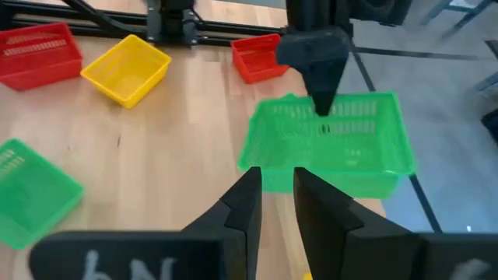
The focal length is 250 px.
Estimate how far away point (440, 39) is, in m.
2.901
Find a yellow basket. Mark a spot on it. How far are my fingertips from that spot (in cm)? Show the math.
Where the fingertips would meet: at (272, 181), depth ≈ 10.9 cm
Yellow basket: at (127, 71), depth ≈ 59.1 cm
Ahead = object depth - fingertip depth = 59.1 - 10.9 = 48.2 cm
Right of the fingertips ≈ -29.9 cm
Down from the fingertips ≈ -18.0 cm
Distance = √(ahead² + right² + down²) = √(48.2² + (-29.9)² + (-18.0)²) = 59.5 cm
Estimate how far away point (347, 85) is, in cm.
212.9
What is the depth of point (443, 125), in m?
2.238
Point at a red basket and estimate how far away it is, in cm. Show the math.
Position in the image: (40, 54)
Edge pixels: (34, 26), (43, 84)
Apparent span = √((43 - 34)² + (84 - 26)²) = 59 px
Real span ≈ 12.2 cm
Distance = focal length · real span / apparent span = 250 · 12.2 / 59 = 51.7 cm
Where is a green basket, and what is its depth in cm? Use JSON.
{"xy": [350, 145], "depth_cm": 30.0}
